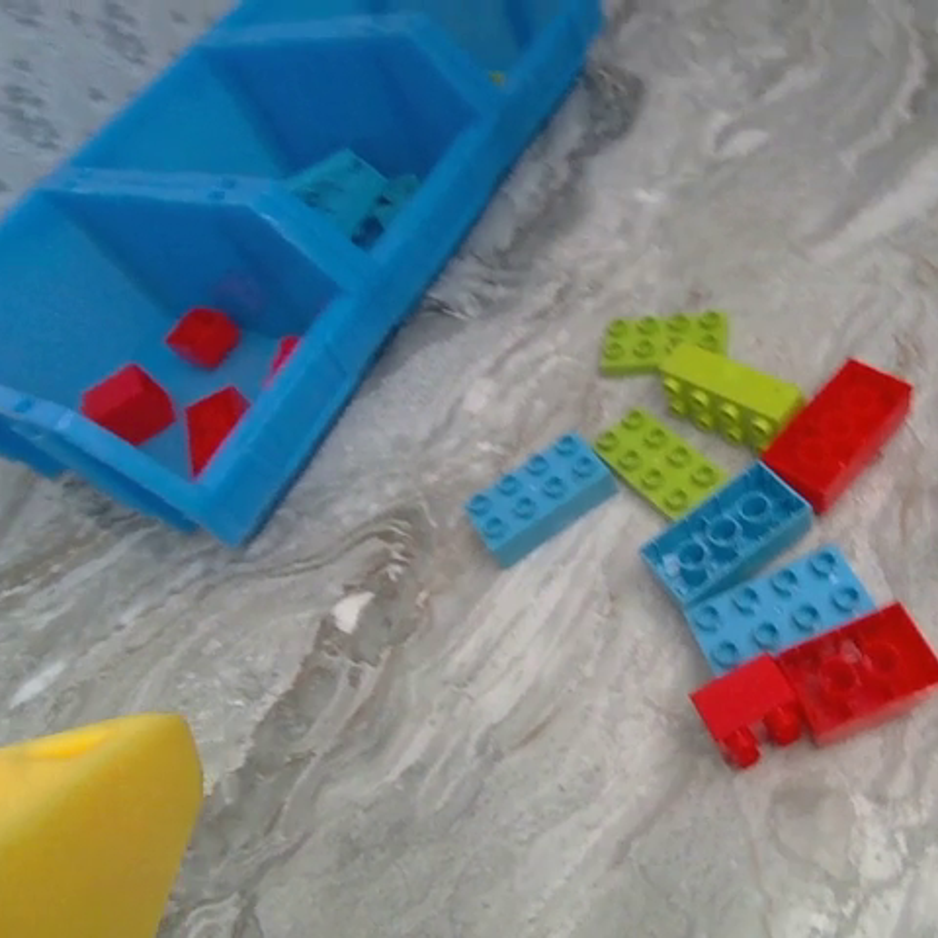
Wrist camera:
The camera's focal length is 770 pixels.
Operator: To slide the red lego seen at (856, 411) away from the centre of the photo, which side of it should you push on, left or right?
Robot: Left.
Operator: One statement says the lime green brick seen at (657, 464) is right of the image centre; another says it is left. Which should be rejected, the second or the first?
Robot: The second.
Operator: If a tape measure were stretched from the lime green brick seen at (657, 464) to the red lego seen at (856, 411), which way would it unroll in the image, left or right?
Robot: Right.
